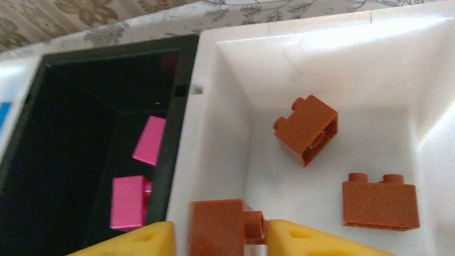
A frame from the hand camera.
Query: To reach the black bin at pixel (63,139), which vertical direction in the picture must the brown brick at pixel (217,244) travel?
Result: up
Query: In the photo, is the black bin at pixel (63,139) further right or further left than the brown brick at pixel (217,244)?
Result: left
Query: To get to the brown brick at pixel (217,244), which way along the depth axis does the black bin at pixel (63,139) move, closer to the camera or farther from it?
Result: closer
